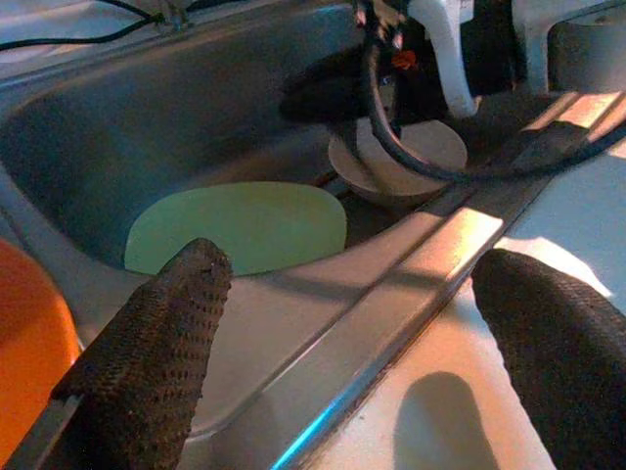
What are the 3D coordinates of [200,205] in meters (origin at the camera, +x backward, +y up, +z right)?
(-0.444, 0.034, -0.133)

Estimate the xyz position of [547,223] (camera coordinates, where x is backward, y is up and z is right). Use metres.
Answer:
(-0.166, 0.005, 0.095)

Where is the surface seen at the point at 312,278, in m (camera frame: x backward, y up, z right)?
(-0.149, -0.016, -0.002)

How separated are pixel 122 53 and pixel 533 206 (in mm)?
395

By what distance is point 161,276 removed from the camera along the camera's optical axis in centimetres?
7.7

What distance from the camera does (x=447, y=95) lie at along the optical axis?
0.181 metres

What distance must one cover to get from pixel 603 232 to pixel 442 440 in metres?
0.113

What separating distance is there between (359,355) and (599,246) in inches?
4.32

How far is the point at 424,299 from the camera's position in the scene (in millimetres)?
133

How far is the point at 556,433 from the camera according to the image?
7.0 centimetres

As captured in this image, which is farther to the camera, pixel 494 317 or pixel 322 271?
pixel 322 271

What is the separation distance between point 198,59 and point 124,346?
0.435 m

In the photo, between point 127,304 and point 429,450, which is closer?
point 127,304

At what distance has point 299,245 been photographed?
15.17 inches

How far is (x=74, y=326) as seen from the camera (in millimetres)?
140

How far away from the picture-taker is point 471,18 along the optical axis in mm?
163

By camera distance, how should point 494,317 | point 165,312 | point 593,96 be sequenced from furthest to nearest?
point 593,96, point 494,317, point 165,312

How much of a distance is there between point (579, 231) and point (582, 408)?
122 millimetres

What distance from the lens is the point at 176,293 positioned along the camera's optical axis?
7.2cm

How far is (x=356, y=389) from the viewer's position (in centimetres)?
11.5

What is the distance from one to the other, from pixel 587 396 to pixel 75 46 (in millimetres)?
505

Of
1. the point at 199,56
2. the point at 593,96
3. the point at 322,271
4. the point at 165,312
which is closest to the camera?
the point at 165,312

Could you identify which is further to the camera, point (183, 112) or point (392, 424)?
point (183, 112)
